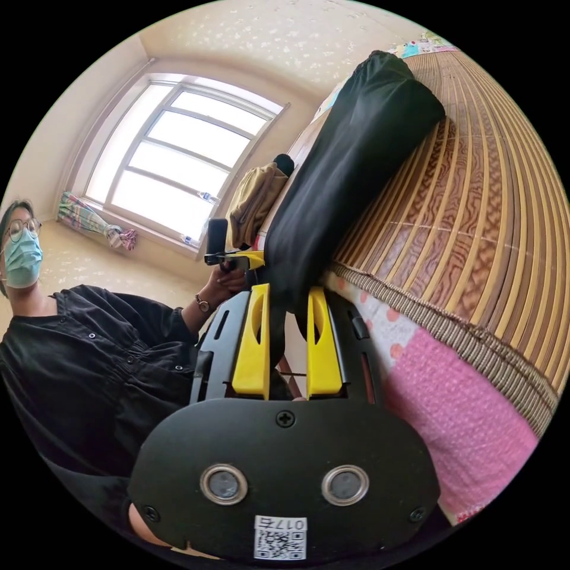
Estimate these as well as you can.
Any idea how far the spot at (171, 301) is from the spot at (190, 275)? Measure in metres. Roughly is fine. Answer: 0.5 m
Depth difference? the spot at (206, 166) vs. the spot at (383, 324). Measure in metres. Roughly is fine. Answer: 1.3 m
How far off is the spot at (199, 233) from whoever took this picture? Measure in metres. Roughly is fine. Answer: 1.6 m
What's the range from the camera to the spot at (383, 217)? Measure in metres. Roughly is fine. Answer: 0.1 m
